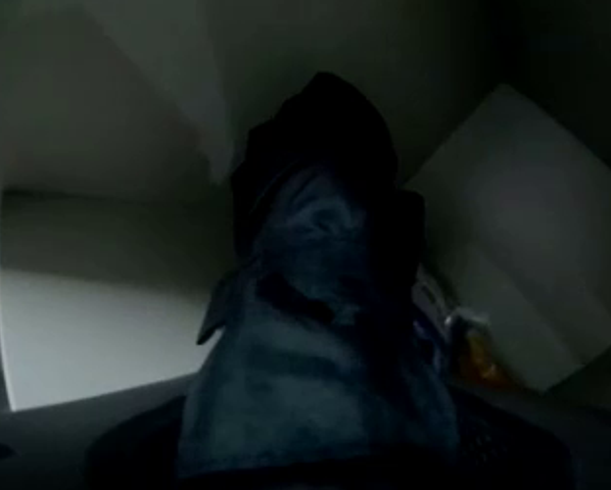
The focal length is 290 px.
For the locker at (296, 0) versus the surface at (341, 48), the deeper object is the surface at (341, 48).
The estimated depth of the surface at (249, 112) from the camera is 6 in.
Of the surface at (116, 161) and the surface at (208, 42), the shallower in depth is the surface at (208, 42).
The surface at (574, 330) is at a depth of 9 in.
